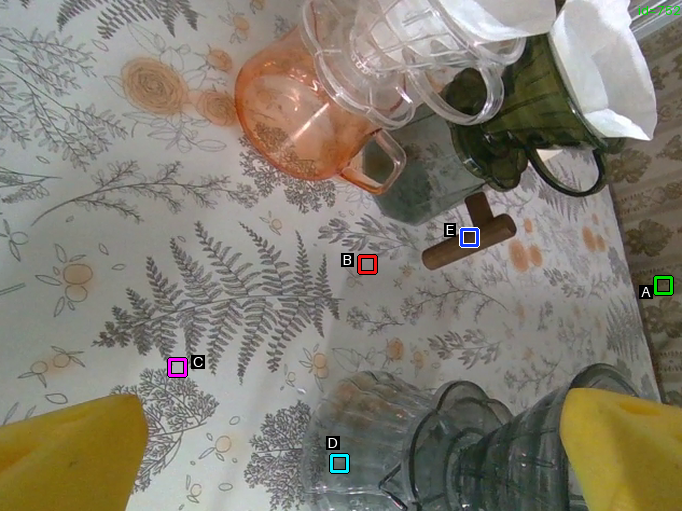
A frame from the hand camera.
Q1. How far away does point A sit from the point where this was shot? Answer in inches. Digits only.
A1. 27.8

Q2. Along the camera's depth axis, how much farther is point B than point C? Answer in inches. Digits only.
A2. 4.2

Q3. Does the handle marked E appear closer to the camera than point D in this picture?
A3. No.

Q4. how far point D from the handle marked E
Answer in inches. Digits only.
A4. 7.4

